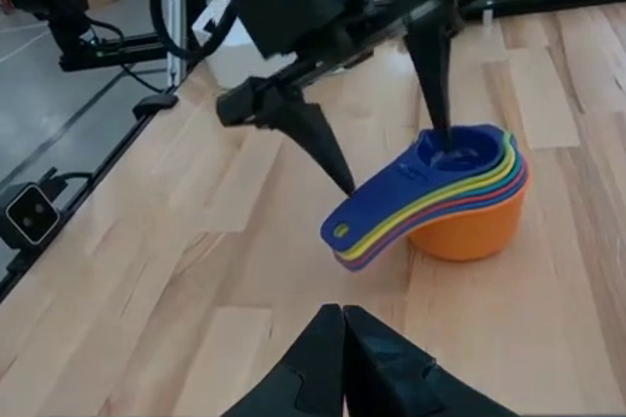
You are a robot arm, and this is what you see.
The camera sees the cups near (448, 197) at a depth of 27 cm.
In reality, the cups near (448, 197) is 8 cm wide.
A ruler laid along the cups near (448, 197) would read about 11 cm.
